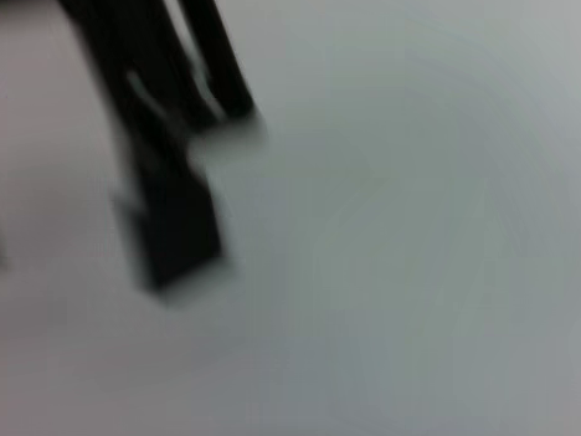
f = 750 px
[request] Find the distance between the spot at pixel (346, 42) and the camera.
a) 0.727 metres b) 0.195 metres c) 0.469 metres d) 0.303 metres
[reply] d)
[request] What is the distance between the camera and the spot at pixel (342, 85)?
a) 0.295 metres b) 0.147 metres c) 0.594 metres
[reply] a)
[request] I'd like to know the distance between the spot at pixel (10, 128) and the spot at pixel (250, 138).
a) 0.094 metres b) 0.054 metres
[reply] a)
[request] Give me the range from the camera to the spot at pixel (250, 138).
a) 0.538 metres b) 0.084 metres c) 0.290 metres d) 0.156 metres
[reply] c)
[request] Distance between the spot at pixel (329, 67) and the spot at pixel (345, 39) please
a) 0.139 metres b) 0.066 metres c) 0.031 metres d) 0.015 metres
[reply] d)
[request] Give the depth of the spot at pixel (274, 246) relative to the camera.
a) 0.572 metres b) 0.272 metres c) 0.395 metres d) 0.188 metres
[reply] b)
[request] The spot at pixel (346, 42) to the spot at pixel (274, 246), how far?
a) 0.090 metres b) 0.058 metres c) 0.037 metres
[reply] a)
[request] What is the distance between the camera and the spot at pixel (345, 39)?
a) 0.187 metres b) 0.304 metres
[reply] b)
